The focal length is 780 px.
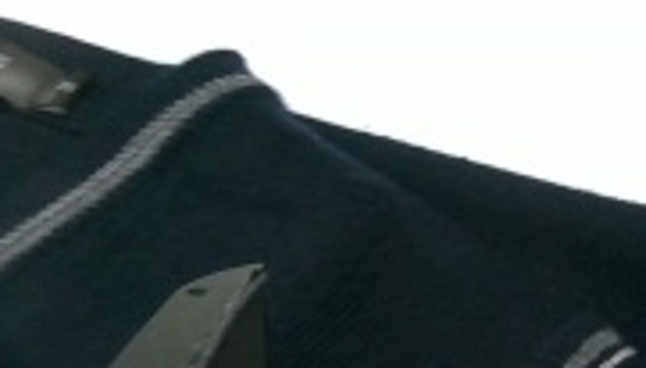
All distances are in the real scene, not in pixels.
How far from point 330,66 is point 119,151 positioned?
2.57 inches

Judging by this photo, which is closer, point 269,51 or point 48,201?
point 48,201

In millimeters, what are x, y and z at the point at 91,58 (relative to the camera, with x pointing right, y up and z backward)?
(-67, 36, -244)

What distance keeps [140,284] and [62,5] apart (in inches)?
5.58

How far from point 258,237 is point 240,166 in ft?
0.072

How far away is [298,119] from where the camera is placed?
7.88 inches

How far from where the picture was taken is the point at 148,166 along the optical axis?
20.5cm

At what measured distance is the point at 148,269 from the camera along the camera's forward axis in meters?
0.187

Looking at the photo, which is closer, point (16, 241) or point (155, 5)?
point (16, 241)

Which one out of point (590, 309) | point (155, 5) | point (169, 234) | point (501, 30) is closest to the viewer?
point (590, 309)

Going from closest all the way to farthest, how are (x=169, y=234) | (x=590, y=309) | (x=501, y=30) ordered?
(x=590, y=309)
(x=169, y=234)
(x=501, y=30)

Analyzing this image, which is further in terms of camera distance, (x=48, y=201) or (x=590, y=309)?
(x=48, y=201)

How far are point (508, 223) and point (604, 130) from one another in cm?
4.4

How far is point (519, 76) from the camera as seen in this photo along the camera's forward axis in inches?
8.44

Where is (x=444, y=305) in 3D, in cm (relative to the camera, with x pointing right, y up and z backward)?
(2.6, -2.6, -16.0)

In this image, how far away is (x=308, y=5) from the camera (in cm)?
25.9

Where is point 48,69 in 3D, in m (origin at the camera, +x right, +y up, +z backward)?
(-0.079, 0.033, -0.246)

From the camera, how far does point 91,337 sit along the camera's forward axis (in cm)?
17.9

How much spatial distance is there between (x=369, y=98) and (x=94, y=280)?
87mm

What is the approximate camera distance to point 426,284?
0.538 feet

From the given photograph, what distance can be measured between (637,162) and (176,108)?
0.118 meters

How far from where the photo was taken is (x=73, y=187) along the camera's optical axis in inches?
8.24

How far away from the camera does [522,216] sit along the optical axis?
17.1 centimetres
